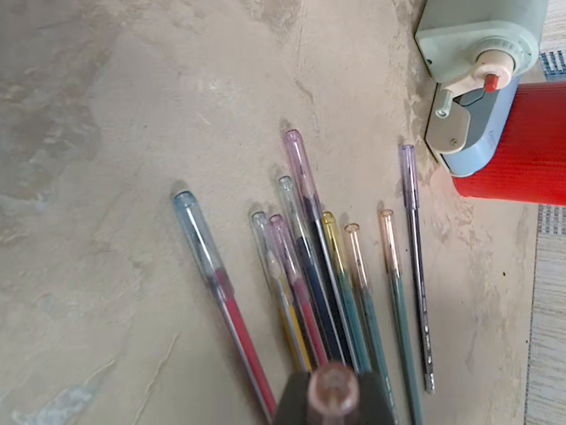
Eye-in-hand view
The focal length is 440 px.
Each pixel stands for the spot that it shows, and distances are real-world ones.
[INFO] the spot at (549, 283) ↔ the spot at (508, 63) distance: 23.5 inches
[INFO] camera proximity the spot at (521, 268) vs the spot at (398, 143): the spot at (398, 143)
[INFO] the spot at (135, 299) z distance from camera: 6.8 inches
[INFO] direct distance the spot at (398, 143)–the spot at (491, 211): 9.9 inches
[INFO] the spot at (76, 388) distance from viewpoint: 6.4 inches
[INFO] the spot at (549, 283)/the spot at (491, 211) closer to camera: the spot at (491, 211)
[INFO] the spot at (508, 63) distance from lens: 10.9 inches
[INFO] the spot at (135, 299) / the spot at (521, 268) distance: 23.9 inches
